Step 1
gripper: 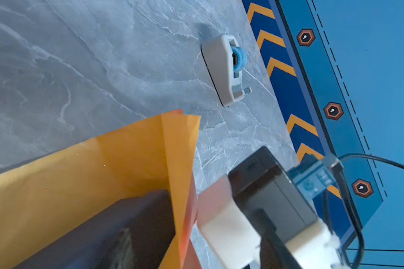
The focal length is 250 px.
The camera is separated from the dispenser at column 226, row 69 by 438 millimetres.
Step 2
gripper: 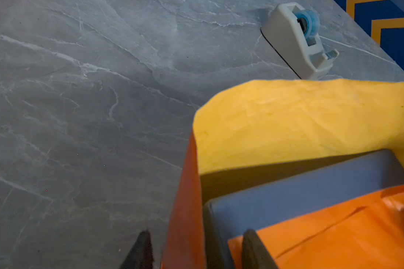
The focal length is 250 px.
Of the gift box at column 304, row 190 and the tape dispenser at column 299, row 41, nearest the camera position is the gift box.
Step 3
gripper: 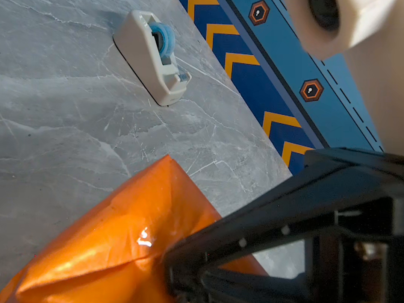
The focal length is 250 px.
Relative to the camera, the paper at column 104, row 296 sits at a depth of 82 millimetres.
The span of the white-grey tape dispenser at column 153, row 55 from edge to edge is 69 millimetres.
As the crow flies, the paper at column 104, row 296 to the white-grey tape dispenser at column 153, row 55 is 311 millimetres.
